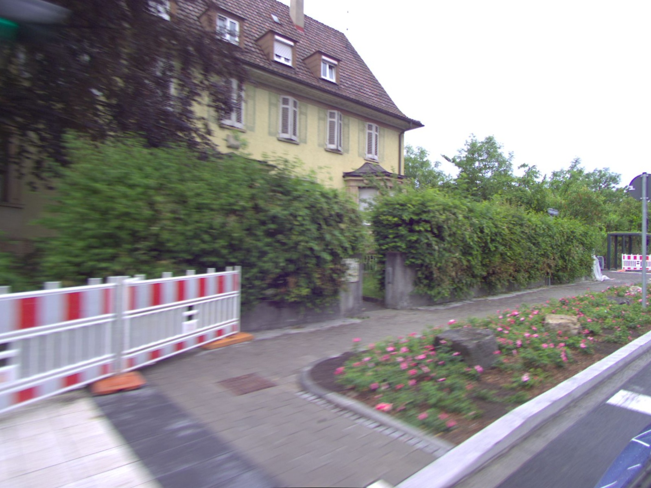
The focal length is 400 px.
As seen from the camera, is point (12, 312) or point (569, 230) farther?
point (569, 230)

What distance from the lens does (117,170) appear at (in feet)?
16.5

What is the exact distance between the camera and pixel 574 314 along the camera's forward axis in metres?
7.23

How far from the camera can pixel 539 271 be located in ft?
44.1

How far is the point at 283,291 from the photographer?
6.87 meters

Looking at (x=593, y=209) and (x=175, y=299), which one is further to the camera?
(x=593, y=209)

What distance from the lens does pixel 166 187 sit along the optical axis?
544cm

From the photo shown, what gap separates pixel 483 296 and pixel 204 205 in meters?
8.70

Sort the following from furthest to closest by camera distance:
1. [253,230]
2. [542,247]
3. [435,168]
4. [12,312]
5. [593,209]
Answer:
[435,168] → [593,209] → [542,247] → [253,230] → [12,312]

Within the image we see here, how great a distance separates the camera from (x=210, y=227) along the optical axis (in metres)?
5.68

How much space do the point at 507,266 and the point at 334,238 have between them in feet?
23.0

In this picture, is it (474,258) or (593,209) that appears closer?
(474,258)

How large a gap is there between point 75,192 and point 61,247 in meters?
0.63

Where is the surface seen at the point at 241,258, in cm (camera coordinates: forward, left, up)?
(609, 128, -21)

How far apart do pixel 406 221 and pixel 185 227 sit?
588cm

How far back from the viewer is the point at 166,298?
4.69 meters

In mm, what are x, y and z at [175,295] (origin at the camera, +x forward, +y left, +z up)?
(4818, 1794, -594)

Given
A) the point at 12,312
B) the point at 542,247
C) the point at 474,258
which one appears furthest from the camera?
the point at 542,247

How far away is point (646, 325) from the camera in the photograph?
750 cm

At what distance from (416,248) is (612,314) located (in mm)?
4060

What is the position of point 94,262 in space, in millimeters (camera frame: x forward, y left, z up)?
(4782, 2757, -213)

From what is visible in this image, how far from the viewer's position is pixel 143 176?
5354 millimetres

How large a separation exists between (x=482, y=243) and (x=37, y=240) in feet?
32.0
